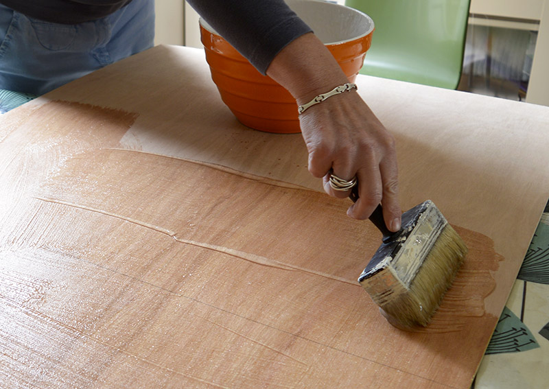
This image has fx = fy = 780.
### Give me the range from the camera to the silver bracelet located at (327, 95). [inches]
Estimated at 29.6 inches.

